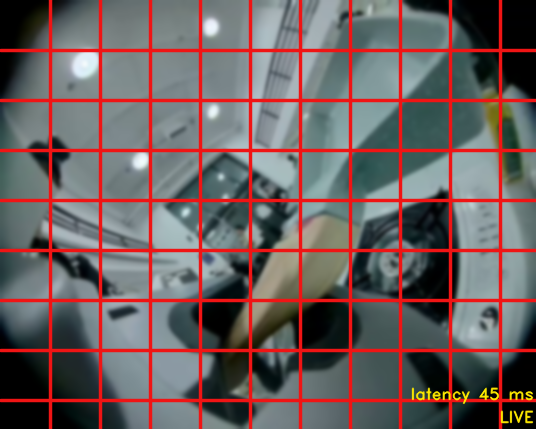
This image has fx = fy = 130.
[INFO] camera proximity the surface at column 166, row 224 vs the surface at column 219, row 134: The surface at column 166, row 224
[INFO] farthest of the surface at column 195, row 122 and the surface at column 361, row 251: The surface at column 195, row 122
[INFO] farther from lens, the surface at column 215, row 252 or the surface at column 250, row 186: The surface at column 250, row 186
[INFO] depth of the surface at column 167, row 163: 413 cm
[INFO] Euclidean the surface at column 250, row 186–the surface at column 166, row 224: 367 cm
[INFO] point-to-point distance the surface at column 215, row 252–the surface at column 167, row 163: 397 cm
